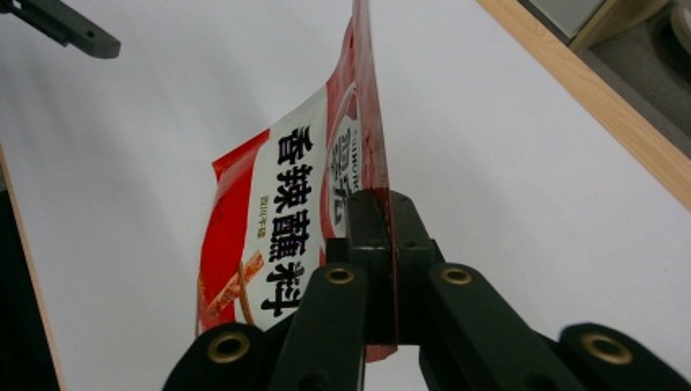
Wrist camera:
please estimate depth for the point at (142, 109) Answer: ~30.4 centimetres
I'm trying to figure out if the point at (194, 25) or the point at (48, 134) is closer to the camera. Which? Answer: the point at (48, 134)
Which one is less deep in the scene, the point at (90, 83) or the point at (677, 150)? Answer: the point at (90, 83)
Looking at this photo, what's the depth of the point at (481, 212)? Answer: ~29.8 centimetres
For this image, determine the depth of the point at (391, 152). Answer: ~31.5 centimetres
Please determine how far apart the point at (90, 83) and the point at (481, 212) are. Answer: ~35.7 centimetres
